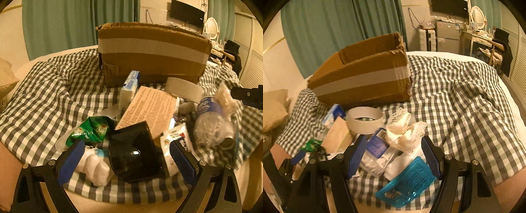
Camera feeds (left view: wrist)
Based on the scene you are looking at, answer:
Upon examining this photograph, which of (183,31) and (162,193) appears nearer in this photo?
(162,193)

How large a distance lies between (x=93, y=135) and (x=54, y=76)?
9.84 inches

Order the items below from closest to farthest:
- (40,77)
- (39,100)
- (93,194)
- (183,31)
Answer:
(93,194), (39,100), (40,77), (183,31)

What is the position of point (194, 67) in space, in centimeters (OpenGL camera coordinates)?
(16.0, 10.0, -22.1)

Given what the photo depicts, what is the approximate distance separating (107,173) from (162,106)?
0.415 feet

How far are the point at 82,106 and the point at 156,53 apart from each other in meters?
0.185

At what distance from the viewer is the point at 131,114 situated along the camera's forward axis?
163 millimetres

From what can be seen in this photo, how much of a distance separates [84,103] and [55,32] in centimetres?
119.0

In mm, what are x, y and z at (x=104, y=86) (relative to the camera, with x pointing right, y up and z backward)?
(-66, 48, -256)

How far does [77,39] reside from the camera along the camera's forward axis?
48.75 inches

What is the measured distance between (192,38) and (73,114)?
288mm

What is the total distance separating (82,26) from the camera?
1277mm

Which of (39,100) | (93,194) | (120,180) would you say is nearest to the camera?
(93,194)

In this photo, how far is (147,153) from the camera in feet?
0.335

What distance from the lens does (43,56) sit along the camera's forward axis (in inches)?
19.88

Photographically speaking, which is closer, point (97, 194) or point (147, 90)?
point (97, 194)

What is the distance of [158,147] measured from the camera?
0.126 metres

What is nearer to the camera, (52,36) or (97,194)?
(97,194)

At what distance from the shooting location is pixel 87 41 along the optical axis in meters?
1.594

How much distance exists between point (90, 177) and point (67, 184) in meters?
0.041

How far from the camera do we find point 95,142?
0.123 metres

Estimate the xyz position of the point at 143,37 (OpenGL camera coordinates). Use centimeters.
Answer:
(2.2, 12.6, -16.5)

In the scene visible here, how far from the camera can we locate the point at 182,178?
11.4 centimetres
